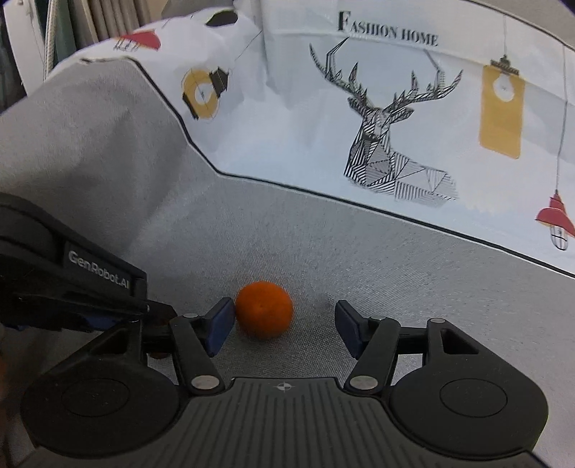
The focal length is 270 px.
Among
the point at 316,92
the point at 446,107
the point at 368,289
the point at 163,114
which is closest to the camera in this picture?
the point at 368,289

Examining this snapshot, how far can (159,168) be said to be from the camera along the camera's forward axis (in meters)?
0.24

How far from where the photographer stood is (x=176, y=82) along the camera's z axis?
8.69 inches

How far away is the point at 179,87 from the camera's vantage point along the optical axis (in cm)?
22.6

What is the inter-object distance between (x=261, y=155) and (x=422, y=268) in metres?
0.21

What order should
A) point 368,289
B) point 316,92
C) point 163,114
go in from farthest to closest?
point 316,92
point 163,114
point 368,289

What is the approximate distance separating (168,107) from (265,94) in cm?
16.2

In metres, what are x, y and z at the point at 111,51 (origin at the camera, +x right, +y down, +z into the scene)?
(-0.194, -0.212, 0.195)

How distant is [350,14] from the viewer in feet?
0.78

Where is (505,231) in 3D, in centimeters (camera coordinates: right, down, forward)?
(22.8, -1.1, 20.9)

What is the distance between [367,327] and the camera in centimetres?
9.6

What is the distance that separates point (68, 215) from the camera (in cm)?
16.3

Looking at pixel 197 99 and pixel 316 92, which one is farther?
pixel 316 92

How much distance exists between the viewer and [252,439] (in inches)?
1.59

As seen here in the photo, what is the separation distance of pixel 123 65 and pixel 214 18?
212 mm

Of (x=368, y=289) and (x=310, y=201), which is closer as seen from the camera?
(x=368, y=289)

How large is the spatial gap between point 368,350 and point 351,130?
278 mm

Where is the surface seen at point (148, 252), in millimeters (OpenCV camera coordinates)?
(-128, 10, 228)

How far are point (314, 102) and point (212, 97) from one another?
0.13 metres

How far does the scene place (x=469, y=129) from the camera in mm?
239

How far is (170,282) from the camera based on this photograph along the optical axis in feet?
0.68

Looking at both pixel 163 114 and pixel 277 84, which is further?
pixel 277 84

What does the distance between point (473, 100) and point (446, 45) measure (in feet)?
0.25
